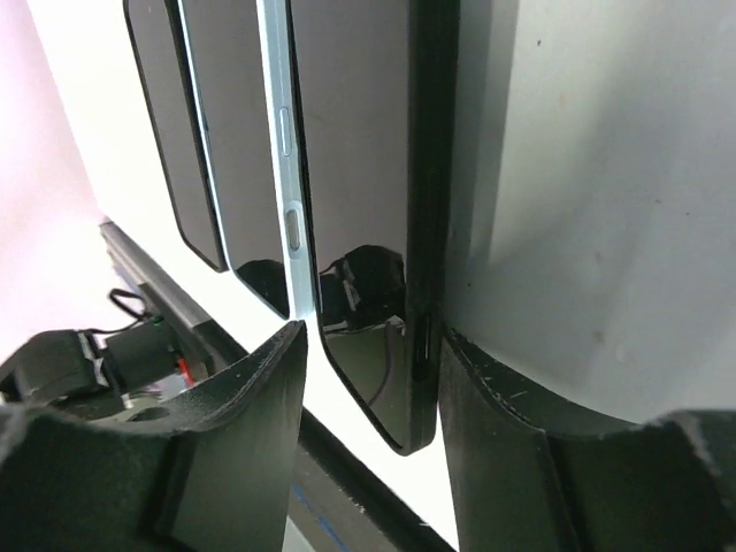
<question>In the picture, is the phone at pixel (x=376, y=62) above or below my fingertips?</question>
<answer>Above</answer>
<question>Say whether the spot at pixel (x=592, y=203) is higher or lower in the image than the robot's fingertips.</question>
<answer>Higher</answer>
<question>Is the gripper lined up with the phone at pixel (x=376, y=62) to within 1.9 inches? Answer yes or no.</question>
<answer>No</answer>
